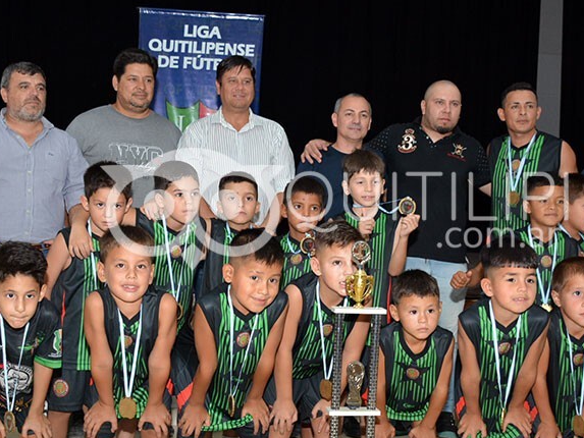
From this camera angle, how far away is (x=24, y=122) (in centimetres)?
409

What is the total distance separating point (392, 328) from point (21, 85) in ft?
7.10

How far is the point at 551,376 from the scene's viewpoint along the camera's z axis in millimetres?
3447

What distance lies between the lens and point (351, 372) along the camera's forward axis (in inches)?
111

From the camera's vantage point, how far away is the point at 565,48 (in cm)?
921

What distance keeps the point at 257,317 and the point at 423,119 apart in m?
1.71

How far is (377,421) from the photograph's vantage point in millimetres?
3332

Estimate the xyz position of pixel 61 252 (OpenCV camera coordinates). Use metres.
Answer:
(-0.98, 0.14, 3.54)

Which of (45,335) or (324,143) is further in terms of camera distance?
(324,143)

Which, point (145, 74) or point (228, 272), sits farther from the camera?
point (145, 74)

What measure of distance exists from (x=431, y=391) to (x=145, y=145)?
2011 mm

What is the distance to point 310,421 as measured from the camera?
11.9ft

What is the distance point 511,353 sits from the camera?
3377 mm

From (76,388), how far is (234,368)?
67 cm

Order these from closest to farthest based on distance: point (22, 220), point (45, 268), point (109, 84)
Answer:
point (45, 268)
point (22, 220)
point (109, 84)

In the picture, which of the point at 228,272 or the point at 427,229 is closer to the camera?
the point at 228,272

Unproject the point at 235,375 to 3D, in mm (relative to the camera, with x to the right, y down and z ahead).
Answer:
(-231, 648, 3388)

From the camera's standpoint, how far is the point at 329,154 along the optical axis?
4.37 meters

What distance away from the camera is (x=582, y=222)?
13.0 feet

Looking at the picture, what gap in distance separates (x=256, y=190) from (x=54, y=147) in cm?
107

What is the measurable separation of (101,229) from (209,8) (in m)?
5.58

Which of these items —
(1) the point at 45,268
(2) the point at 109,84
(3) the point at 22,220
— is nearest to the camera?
(1) the point at 45,268

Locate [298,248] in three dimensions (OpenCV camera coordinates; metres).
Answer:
(0.03, 0.14, 3.83)
